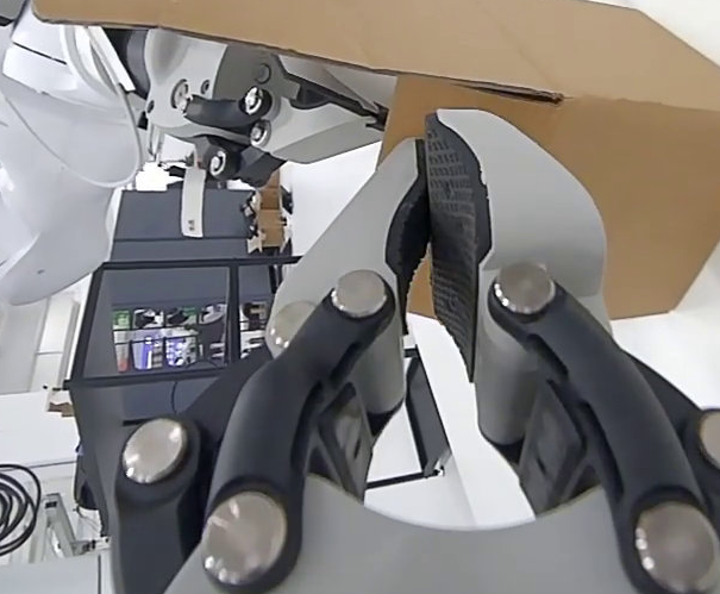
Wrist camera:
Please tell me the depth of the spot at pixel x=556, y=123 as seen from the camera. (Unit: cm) 12.3 centimeters
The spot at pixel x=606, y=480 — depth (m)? 0.065 meters
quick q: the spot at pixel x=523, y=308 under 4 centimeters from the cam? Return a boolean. false
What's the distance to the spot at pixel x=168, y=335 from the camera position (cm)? 510.0 centimeters
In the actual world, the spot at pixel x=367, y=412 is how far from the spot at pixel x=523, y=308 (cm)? 2.9 centimeters
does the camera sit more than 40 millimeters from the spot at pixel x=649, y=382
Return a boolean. true
